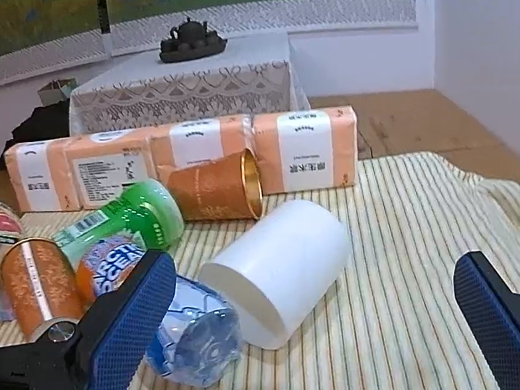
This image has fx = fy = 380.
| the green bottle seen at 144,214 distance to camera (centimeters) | 30.6 |
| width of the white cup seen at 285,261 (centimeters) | 6.6 |
